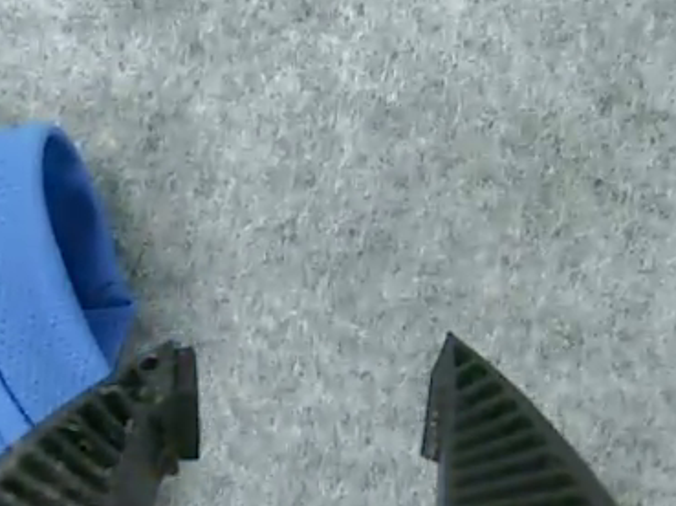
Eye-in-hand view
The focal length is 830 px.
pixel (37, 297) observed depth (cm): 13.8
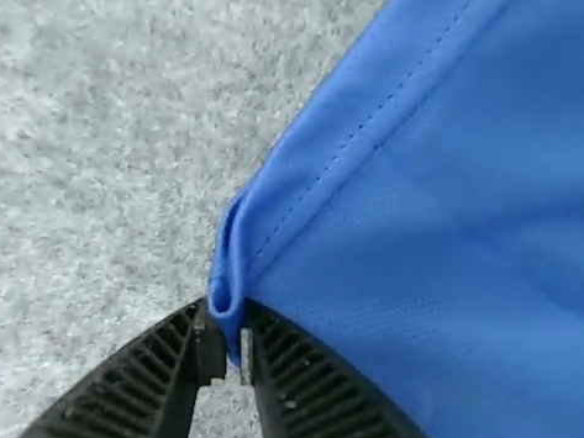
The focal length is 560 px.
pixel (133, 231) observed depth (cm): 12.8
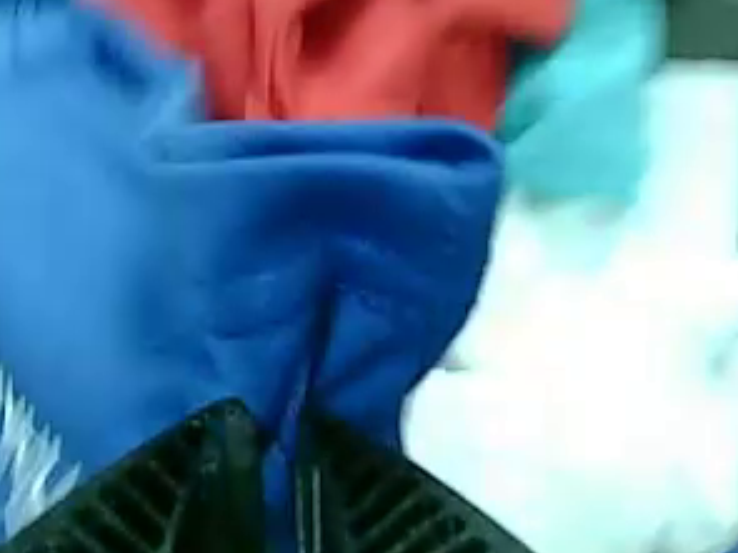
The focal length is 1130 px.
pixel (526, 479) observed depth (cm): 32.5
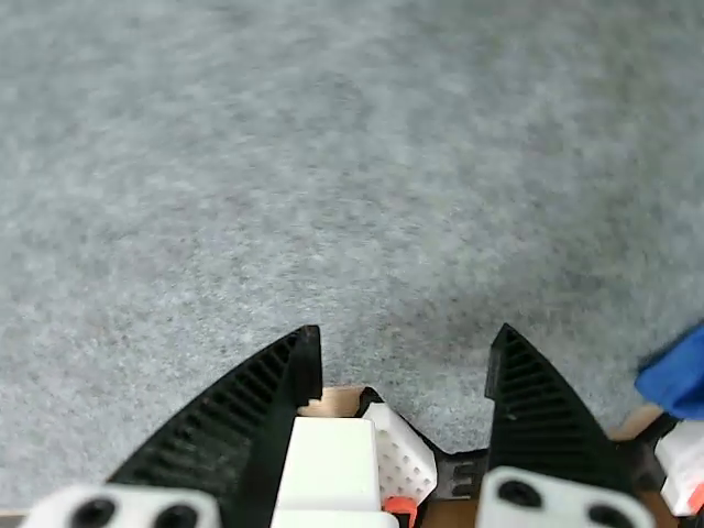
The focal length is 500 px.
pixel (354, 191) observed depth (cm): 20.1
